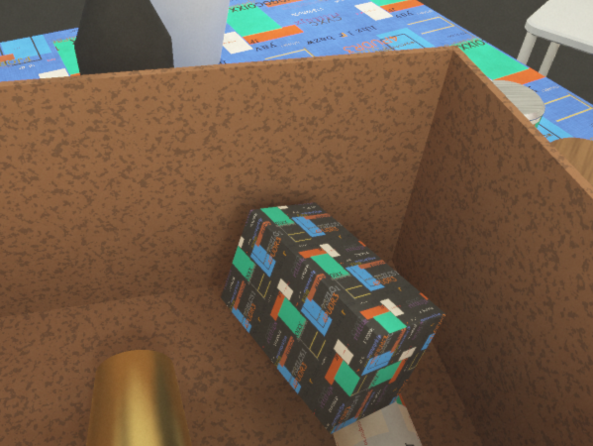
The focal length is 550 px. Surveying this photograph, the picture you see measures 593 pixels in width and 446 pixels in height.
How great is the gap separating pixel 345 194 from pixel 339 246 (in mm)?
94

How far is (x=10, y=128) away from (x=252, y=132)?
6.15 inches

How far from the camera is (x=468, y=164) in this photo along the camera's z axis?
14.84 inches

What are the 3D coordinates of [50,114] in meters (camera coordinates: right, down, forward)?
(-0.152, -0.067, 0.330)

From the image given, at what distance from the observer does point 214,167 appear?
0.39m

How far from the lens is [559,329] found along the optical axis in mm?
314

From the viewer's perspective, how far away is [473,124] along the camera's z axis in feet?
1.20

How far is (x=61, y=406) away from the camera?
15.87 inches

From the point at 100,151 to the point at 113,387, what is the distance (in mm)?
153

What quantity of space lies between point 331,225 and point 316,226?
0.01 metres

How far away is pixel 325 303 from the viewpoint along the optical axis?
1.065 feet

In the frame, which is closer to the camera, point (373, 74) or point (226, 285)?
point (373, 74)

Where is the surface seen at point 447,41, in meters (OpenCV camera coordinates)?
(0.234, -0.281, 0.857)

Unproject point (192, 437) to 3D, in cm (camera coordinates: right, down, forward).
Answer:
(-7.4, 15.2, 39.7)

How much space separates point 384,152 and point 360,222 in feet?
0.25

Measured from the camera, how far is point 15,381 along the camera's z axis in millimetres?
413

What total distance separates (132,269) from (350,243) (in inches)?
7.45

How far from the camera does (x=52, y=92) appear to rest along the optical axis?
0.32 metres

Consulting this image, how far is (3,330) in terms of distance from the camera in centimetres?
44.2
